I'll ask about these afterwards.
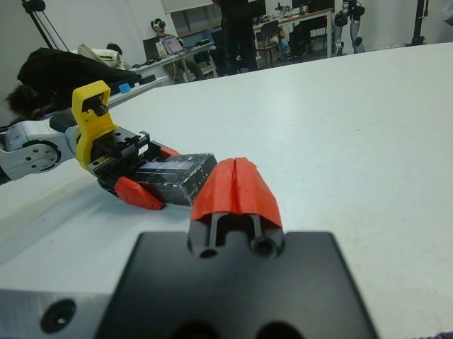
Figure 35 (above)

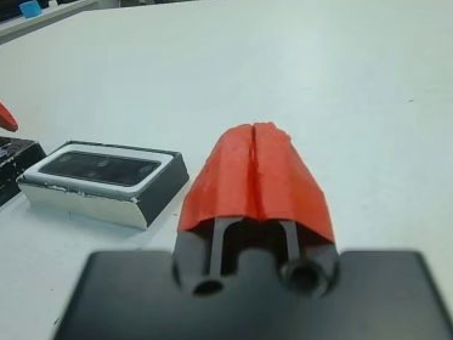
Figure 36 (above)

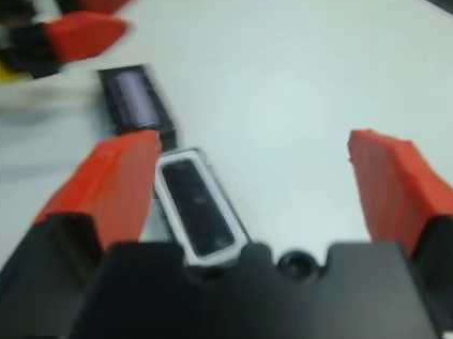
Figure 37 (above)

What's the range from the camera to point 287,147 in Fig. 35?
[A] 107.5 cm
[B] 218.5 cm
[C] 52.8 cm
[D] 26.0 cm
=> [D]
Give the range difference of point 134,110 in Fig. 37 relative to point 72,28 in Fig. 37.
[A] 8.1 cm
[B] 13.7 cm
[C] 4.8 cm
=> [C]
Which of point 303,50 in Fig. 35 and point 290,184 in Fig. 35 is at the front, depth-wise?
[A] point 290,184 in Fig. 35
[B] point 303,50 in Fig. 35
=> [A]
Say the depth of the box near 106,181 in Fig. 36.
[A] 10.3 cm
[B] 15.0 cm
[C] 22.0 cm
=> [C]
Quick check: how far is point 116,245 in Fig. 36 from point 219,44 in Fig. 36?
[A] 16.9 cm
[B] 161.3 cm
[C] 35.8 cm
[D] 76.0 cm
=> [C]
